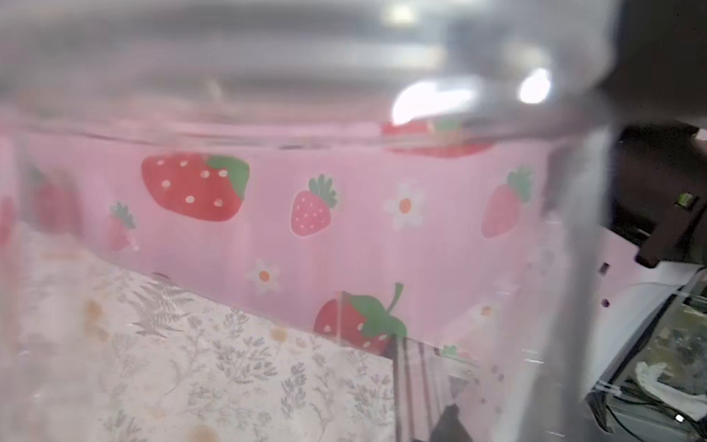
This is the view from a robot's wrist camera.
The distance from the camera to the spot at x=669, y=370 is 0.850 m.
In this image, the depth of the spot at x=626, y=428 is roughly 0.734 m.
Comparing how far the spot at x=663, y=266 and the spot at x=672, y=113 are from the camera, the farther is the spot at x=663, y=266.
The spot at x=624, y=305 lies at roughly 0.365 m from the camera.
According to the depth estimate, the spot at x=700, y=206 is 0.327 m from the camera.
